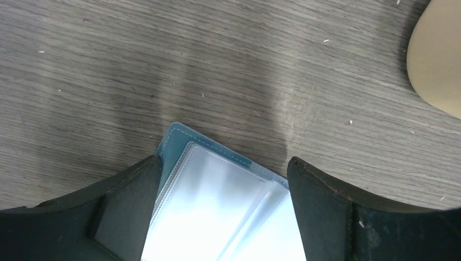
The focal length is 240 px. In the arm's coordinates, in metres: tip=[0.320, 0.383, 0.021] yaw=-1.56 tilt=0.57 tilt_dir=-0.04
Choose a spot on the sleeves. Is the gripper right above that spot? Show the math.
Sleeves: pixel (224, 163)
Going straight down, the gripper lands at: (222, 158)
Error right in the image ≈ 0.001 m
Error up in the image ≈ -0.003 m
Image right, in the arm's axes = (cos(yaw), sin(yaw)) = (cos(-1.56), sin(-1.56)) = (0.011, -1.000)
Image up, in the arm's axes = (-sin(yaw), cos(yaw)) = (1.000, 0.011)
Move = error right × image right + error up × image up = 0.001 × (0.011, -1.000) + (-0.003) × (1.000, 0.011) = (-0.003, -0.001) m
Goal = tip + move = (0.320, 0.383) + (-0.003, -0.001) = (0.317, 0.382) m
Length of the move = √((-0.003)² + (-0.001)²) = 0.003 m
Lined up (within 0.02 m)? 0.003 < 0.02, so yes
